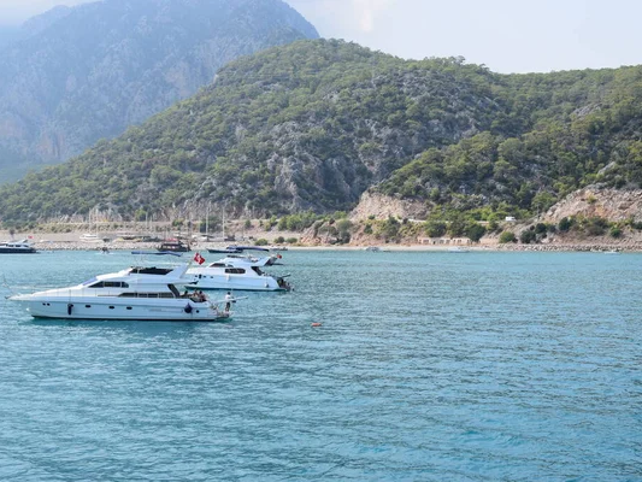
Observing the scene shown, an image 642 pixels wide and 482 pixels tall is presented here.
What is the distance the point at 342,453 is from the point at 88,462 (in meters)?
8.18

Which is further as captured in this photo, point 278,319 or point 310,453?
point 278,319

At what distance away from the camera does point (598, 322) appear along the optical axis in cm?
5731

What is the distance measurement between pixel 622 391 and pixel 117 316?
35428 mm

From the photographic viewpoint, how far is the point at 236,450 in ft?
88.0

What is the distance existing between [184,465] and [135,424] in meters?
5.19

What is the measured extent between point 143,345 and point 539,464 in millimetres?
28526

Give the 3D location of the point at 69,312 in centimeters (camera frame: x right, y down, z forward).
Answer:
(-1792, 510, 5711)

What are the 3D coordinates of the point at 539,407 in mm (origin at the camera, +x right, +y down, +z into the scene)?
(8752, 6699, 31996)

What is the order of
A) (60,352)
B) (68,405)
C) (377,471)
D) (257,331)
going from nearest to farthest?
(377,471) → (68,405) → (60,352) → (257,331)

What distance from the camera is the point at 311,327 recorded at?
5523cm

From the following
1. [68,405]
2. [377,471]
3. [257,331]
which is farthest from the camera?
[257,331]

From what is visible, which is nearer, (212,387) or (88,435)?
(88,435)

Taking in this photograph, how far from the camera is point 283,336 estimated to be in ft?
167

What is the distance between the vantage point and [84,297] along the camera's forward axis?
5697 cm

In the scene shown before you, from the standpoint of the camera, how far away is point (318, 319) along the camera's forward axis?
195 feet

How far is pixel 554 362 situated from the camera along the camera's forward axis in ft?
137

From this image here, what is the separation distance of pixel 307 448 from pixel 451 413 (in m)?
6.95

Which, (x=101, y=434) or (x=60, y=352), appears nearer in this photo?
(x=101, y=434)

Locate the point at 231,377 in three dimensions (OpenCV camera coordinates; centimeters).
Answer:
(-421, 646, 3783)

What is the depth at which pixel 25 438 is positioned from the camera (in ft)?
92.3

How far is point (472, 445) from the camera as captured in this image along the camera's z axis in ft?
89.6

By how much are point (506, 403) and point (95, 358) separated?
881 inches
